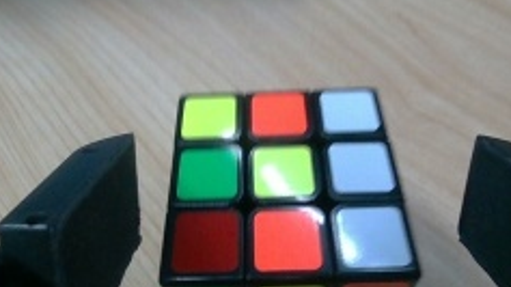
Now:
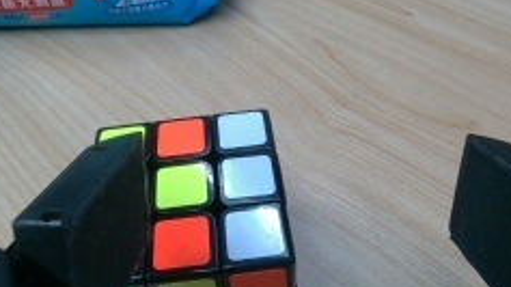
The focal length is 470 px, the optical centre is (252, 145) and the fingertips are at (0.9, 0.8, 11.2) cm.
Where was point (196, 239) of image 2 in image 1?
[305, 238]
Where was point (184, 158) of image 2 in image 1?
[283, 140]
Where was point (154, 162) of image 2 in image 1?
[247, 142]
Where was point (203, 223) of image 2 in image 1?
[311, 219]
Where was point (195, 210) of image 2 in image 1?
[300, 203]
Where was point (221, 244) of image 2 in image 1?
[333, 247]
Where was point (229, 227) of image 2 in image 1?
[342, 228]
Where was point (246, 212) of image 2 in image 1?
[361, 211]
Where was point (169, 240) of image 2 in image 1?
[271, 237]
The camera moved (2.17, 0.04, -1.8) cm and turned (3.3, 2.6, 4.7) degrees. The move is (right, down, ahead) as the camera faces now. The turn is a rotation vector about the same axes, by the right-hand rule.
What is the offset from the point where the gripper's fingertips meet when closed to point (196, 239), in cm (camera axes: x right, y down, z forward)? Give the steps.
Same point in image 1: (305, 238)
Lens distortion: small
With the camera's turn undone = (305, 238) rotated by (-3.3, -2.6, -4.7) degrees = (293, 262)
Parallax in x = 293 - 196 = 97 px
Pixels from centre = 293 - 252 = 41 px
Depth = (focal length * move right - pixels from centre * move ahead) / parallax = (470 * 2.17 - 41 * (-1.8)) / 97 = (1019.9 - (-73.8)) / 97 = 1093.7 / 97 = 11.3 cm
Right of the camera = (x - centre x) * depth / focal length = (196 - 252) * 11.3 / 470 = -1.3 cm
Down from the camera = (y - centre y) * depth / focal length = (239 - 145) * 11.3 / 470 = 2.3 cm
Offset = (right, down, depth) - fingertips = (-1.3, 2.3, 11.3) - (0.9, 0.8, 11.2) = (-2.2, 1.5, 0.1) cm
Between the fingers? maybe
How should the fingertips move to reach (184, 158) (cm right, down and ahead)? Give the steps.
Same point in image 1: (283, 140)
Lens distortion: small
With the camera's turn undone = (283, 140) rotated by (-3.3, -2.6, -4.7) degrees = (262, 165)
Parallax in x = 262 - 184 = 78 px
Pixels from centre = 262 - 252 = 10 px
Depth = (focal length * move right - pixels from centre * move ahead) / parallax = (470 * 2.17 - 10 * (-1.8)) / 78 = (1019.9 - (-18)) / 78 = 1037.9 / 78 = 13.3 cm
Right of the camera = (x - centre x) * depth / focal length = (184 - 252) * 13.3 / 470 = -1.9 cm
Down from the camera = (y - centre y) * depth / focal length = (158 - 145) * 13.3 / 470 = 0.4 cm
Offset = (right, down, depth) - fingertips = (-1.9, 0.4, 13.3) - (0.9, 0.8, 11.2) = (-2.8, -0.4, 2.1) cm
Between the fingers? no
